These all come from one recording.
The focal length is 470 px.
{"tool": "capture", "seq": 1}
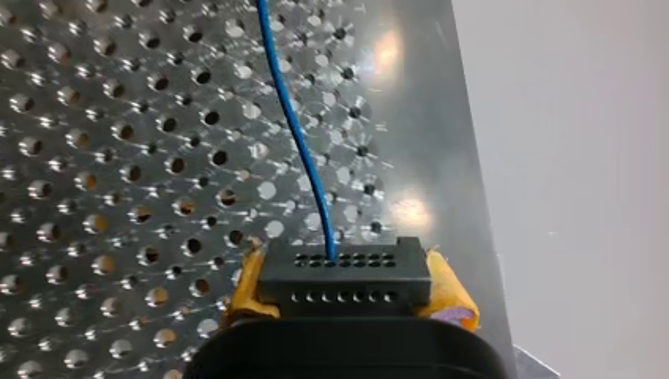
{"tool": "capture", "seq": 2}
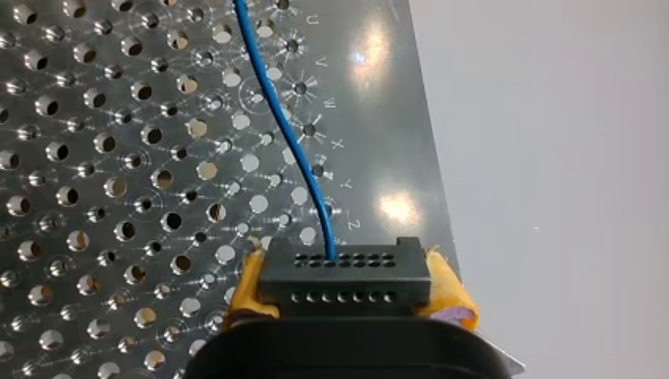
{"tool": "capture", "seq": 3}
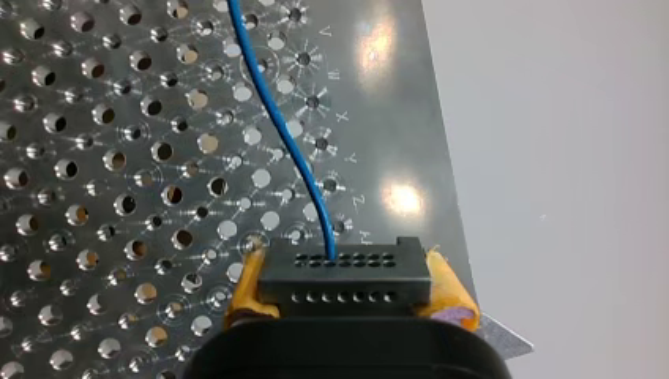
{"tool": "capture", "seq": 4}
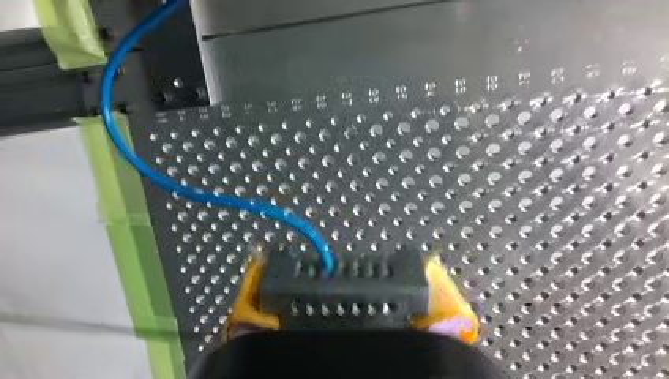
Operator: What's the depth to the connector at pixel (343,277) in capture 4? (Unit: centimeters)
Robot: 11.2
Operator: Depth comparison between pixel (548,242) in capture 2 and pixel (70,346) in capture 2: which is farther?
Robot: pixel (548,242) in capture 2
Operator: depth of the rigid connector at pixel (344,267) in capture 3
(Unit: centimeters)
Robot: 11.3
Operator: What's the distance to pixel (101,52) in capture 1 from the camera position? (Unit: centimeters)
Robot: 22.2
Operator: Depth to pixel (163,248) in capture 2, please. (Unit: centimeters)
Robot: 21.7
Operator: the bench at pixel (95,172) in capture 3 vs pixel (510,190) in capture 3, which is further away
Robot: pixel (510,190) in capture 3
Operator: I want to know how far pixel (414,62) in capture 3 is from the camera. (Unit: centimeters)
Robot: 22.9
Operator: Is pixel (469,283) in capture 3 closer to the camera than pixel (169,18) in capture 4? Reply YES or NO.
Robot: YES.
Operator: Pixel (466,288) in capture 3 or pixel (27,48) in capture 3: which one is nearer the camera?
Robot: pixel (27,48) in capture 3
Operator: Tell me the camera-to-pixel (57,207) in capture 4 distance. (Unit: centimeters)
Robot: 45.7
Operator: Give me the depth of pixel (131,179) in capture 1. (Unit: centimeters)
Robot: 22.5
